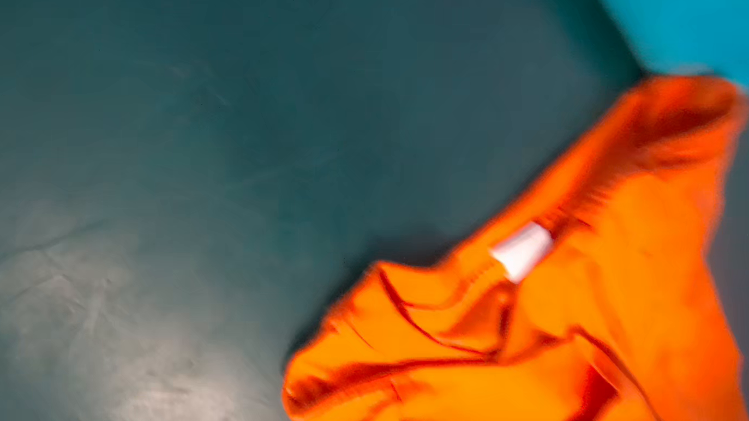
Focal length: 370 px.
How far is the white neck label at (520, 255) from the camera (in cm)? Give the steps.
True size ≈ 2.9 cm
Edges: (503, 267), (550, 234)
Size in the image = sqrt((550 - 503)^2 + (267 - 234)^2) = 57 px
Depth = focal length * true size / size in the image = 370 * 2.9 / 57 = 18.8 cm
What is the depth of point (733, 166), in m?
0.216
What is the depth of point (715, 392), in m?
0.245
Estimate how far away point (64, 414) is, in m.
0.156
